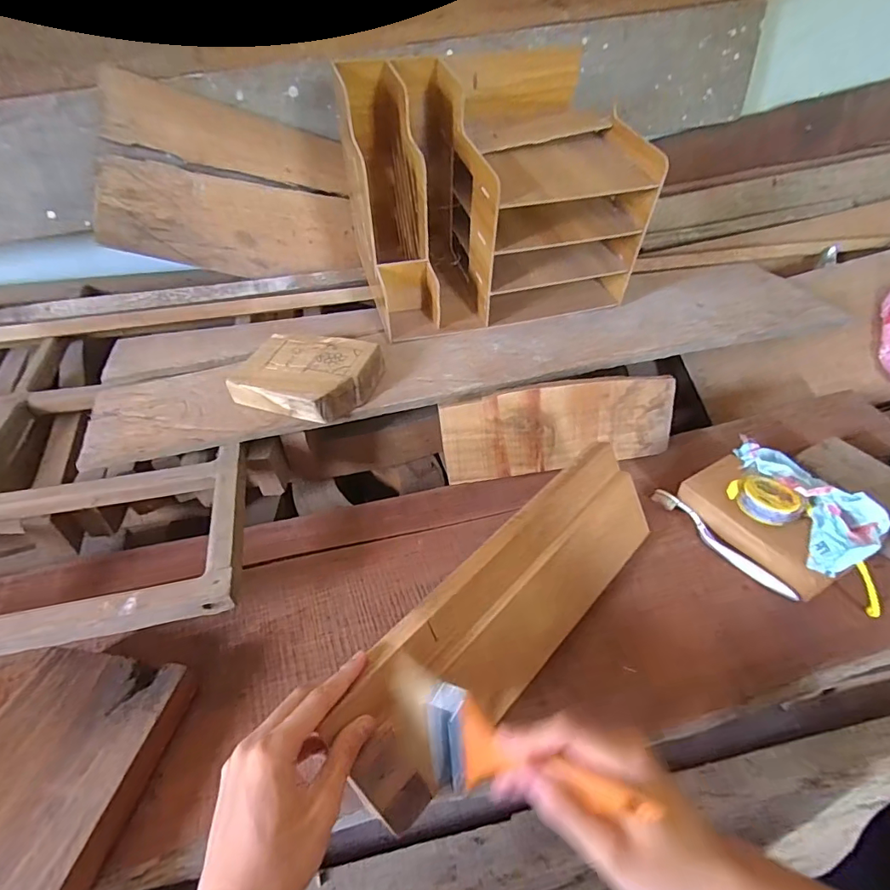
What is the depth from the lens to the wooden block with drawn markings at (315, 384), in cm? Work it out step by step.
Edges: (230, 372), (374, 391)
Real size across the view ≈ 19.4 cm
Size in the image = √((374 - 230)² + (391 - 372)²) = 145 px
Focal length ≈ 480 px
Depth = focal length · real size / size in the image = 480 · 19.4 / 145 = 64.2 cm
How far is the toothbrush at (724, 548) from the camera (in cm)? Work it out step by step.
Edges: (654, 490), (793, 601)
Real size across the view ≈ 20.9 cm
Size in the image = √((793 - 654)² + (601 - 490)²) = 178 px
Depth = focal length · real size / size in the image = 480 · 20.9 / 178 = 56.4 cm
